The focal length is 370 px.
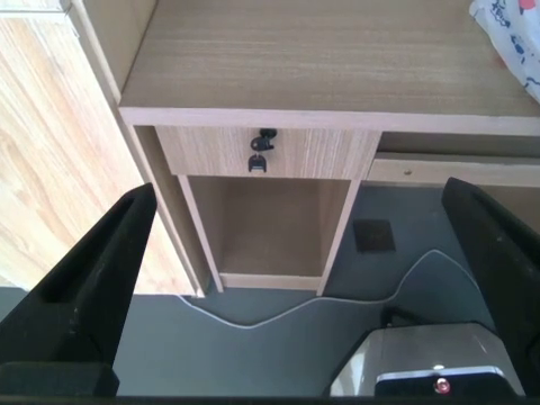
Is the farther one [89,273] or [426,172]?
[426,172]

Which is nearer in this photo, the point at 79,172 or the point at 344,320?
the point at 79,172

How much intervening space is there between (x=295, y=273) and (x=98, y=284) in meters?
0.877

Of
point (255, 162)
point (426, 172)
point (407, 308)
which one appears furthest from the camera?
point (407, 308)

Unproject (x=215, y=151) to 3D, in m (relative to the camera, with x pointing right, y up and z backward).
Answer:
(-0.076, 0.069, -0.513)

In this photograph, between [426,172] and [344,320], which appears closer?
[426,172]

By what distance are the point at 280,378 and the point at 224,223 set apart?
0.422 m

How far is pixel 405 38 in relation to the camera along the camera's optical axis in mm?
516

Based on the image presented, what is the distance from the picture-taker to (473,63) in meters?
0.488

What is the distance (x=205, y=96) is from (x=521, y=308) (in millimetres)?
407

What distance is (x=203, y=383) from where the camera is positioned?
0.911m

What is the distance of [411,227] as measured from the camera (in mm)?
1149

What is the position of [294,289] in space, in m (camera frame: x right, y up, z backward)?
(0.067, -0.248, -1.036)

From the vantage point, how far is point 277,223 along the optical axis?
101.3cm

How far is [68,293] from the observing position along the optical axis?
0.285 ft

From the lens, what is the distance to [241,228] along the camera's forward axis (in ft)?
3.288

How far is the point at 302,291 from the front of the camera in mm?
1039

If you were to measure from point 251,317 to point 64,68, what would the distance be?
2.559 ft

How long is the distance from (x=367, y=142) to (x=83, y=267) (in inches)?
17.61

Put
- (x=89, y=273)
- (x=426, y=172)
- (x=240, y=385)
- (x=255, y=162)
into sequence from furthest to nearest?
(x=240, y=385)
(x=426, y=172)
(x=255, y=162)
(x=89, y=273)

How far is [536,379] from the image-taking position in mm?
88

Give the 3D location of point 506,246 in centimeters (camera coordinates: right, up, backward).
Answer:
(6.2, -1.2, -9.8)

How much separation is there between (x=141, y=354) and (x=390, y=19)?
92.5 centimetres
